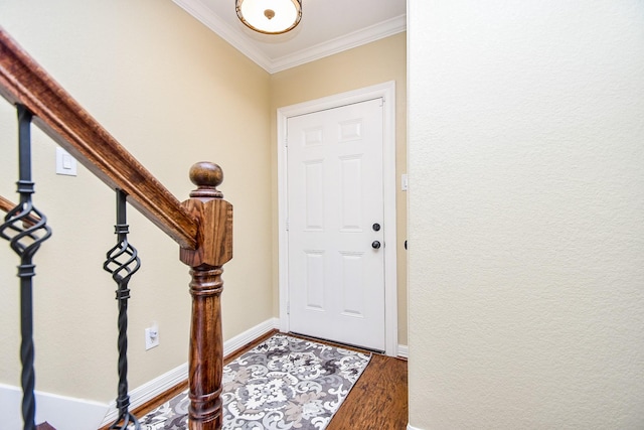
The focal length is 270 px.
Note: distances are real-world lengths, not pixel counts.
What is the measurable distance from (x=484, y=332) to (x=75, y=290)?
1889mm

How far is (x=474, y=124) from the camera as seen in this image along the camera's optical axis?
3.90 ft

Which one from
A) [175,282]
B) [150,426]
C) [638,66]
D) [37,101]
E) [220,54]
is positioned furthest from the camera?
[220,54]

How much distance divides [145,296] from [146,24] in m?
1.60

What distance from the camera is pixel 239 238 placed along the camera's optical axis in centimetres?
224

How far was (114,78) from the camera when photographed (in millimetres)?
1468

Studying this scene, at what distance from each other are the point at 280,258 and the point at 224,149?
3.53ft

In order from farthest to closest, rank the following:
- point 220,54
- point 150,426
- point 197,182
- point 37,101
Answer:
point 220,54, point 150,426, point 197,182, point 37,101

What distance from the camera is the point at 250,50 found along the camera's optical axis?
2.34m

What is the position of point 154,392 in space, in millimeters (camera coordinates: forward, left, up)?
(1634, 999, -1056)

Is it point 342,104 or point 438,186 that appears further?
point 342,104

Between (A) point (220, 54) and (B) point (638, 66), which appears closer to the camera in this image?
(B) point (638, 66)

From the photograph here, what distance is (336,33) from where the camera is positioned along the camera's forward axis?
2207mm

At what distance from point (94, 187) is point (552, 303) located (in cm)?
214

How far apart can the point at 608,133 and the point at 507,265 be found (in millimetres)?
601

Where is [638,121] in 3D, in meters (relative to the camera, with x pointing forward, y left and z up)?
(0.99, -1.14, 0.34)

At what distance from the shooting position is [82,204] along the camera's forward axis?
4.43ft

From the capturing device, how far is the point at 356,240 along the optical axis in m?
2.25

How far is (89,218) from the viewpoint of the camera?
1375 mm

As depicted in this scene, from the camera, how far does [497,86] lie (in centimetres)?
116

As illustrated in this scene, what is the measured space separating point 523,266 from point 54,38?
229cm

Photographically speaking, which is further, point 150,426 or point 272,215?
point 272,215

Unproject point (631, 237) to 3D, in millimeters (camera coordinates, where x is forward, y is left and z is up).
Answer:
(990, -1117, -80)
